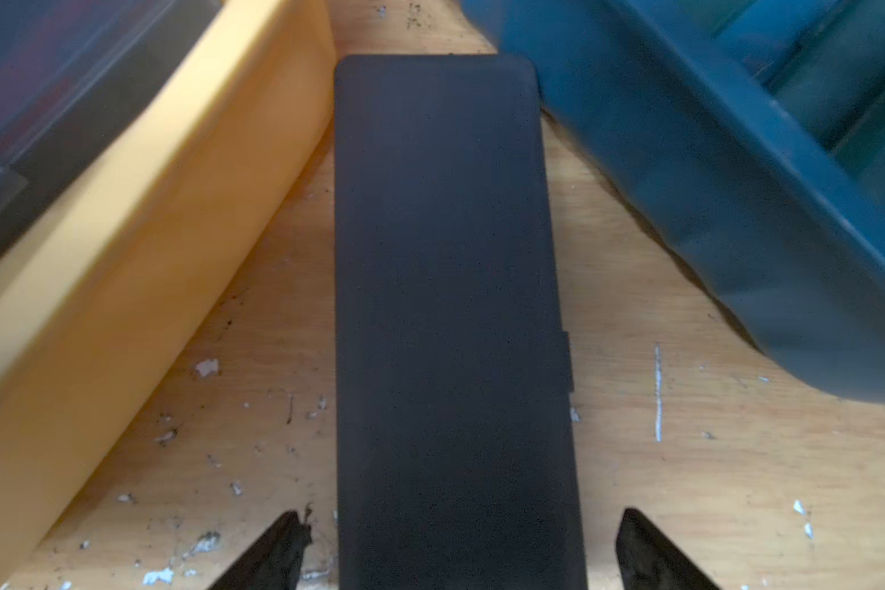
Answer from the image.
[INFO] jaw tips to the black case @ <446, 293> forward along the approach axis: 41 mm
[INFO] sideways and up-down fingertip shift to the black case @ <446, 293>: left 1 mm / up 42 mm
